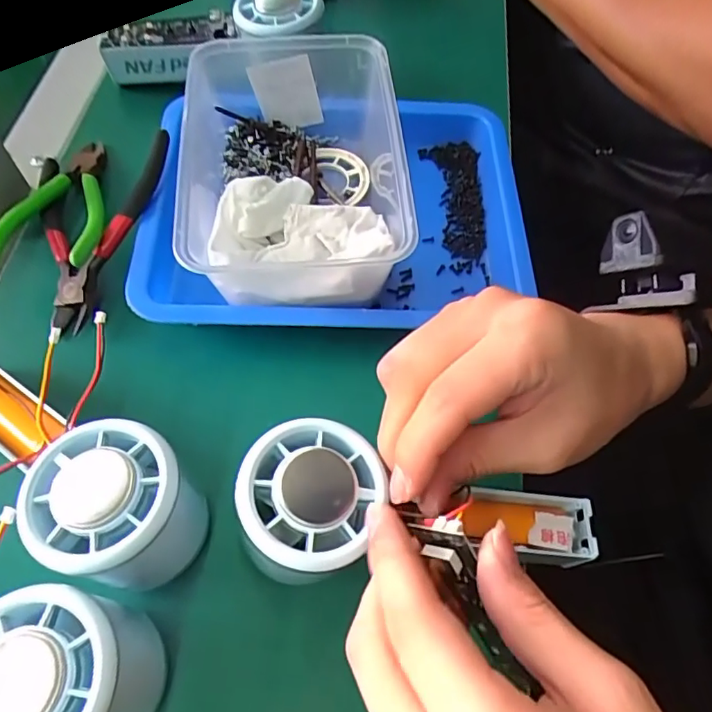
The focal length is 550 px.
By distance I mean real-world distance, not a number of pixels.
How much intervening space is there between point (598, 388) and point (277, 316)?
155 millimetres

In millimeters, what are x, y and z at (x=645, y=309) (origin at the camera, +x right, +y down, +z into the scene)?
(142, -23, 271)

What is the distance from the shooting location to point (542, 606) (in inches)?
7.01

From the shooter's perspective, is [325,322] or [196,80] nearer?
[325,322]

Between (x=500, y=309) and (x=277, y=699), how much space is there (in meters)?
0.18

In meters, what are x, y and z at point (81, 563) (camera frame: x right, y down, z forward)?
(-0.096, 0.072, 0.192)

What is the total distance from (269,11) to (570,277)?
1.138 ft

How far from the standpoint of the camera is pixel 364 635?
17.4 centimetres

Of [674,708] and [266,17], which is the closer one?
[674,708]

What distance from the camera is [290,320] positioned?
284 millimetres

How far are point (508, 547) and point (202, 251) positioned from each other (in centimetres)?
19.3

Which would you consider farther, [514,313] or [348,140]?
[348,140]

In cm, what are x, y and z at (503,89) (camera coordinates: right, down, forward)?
(15.6, -28.1, 58.3)

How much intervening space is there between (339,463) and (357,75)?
25.3cm

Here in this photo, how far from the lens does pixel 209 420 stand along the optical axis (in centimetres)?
30.0

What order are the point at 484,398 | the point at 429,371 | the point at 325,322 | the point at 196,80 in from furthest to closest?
1. the point at 196,80
2. the point at 325,322
3. the point at 429,371
4. the point at 484,398

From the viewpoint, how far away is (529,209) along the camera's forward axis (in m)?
0.52

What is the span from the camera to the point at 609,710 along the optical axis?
0.508 feet

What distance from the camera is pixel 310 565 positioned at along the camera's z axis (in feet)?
0.65

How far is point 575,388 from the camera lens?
206 millimetres

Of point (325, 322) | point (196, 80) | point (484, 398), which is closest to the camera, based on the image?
point (484, 398)

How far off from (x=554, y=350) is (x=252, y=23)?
0.970 feet

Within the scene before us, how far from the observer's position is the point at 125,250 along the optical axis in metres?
0.31
